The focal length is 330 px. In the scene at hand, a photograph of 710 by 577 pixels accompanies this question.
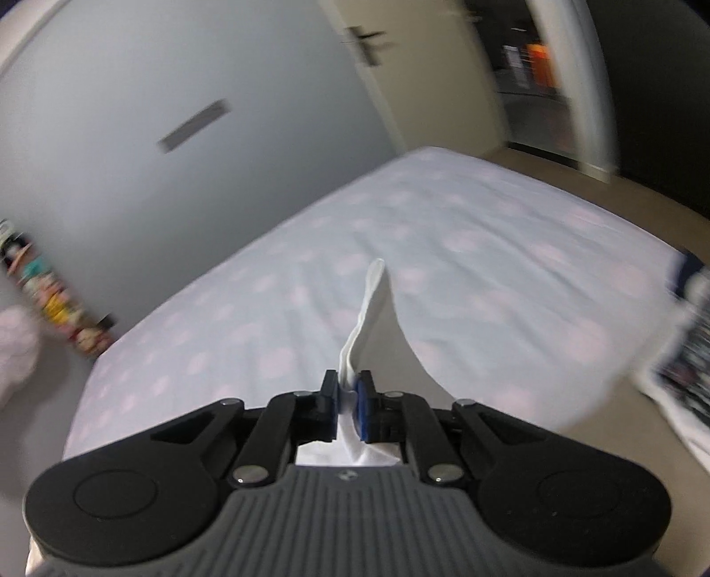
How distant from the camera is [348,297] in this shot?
687 millimetres

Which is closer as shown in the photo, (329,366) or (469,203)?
(329,366)

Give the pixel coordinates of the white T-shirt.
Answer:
(377, 320)

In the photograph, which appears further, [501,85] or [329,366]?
[501,85]

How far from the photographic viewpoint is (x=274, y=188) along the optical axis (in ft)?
5.63

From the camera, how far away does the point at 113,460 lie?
0.05 m

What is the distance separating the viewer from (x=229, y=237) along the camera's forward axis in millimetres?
1741

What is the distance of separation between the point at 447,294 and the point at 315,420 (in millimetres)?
512

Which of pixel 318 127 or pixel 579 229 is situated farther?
pixel 318 127

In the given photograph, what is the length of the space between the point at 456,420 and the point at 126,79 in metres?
1.96

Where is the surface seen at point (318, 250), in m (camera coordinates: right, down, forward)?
(-0.087, -0.134, 0.900)

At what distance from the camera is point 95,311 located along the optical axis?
158.8 centimetres

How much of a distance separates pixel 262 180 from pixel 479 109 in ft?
4.99

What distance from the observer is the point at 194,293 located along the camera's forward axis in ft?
3.64

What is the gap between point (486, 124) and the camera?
194.9cm

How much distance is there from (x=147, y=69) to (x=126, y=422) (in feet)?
5.38

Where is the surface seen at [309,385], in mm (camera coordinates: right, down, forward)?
(-70, 146, 557)

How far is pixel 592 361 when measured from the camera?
356 mm
